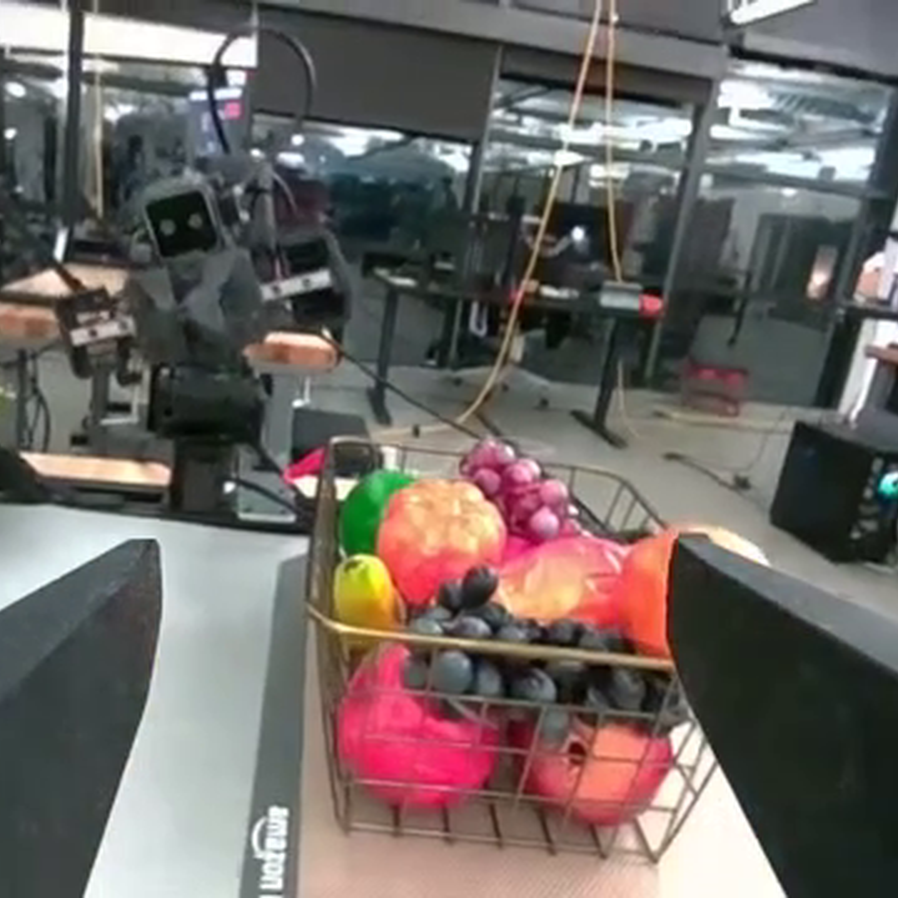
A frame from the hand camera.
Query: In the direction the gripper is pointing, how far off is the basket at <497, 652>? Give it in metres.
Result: roughly 0.187 metres
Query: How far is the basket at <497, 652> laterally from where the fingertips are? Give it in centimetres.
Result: right 4.8 centimetres
